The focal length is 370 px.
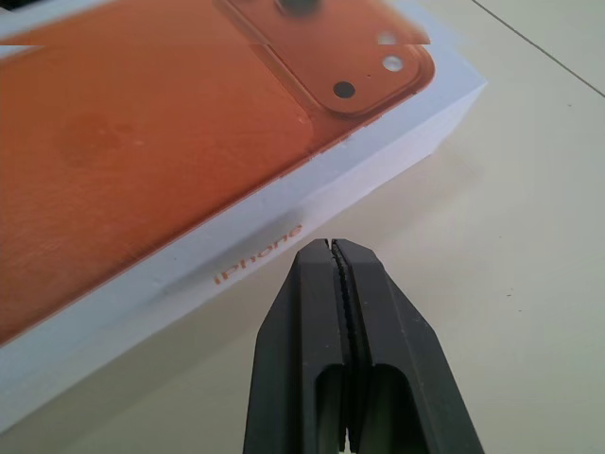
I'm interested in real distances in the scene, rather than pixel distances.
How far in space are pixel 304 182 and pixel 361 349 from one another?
53mm

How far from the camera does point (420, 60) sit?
123mm

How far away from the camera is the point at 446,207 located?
0.15 meters

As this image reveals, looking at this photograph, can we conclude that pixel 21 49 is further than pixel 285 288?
Yes

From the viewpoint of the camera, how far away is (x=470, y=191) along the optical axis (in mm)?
156

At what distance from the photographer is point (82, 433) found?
103 mm

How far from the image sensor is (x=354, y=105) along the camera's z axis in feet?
0.37

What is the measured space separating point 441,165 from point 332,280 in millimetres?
108

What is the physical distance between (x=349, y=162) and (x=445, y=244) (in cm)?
6.1

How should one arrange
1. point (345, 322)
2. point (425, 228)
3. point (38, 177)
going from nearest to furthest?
point (345, 322) → point (38, 177) → point (425, 228)

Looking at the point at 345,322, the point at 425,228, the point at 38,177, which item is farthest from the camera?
the point at 425,228

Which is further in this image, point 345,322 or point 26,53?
point 26,53

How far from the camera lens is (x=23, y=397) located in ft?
0.30

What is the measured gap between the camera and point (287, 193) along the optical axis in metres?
0.10

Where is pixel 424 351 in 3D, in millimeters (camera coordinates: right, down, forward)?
(21, 21, 62)

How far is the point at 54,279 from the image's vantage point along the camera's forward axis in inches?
3.39

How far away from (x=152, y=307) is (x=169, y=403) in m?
0.03

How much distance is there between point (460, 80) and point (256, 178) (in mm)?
85

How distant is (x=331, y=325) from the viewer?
0.208 feet

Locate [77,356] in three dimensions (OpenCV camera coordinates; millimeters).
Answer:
(-52, 31, 87)

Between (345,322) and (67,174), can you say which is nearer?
(345,322)

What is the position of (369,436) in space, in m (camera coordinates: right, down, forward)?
(0.012, 0.036, 0.063)
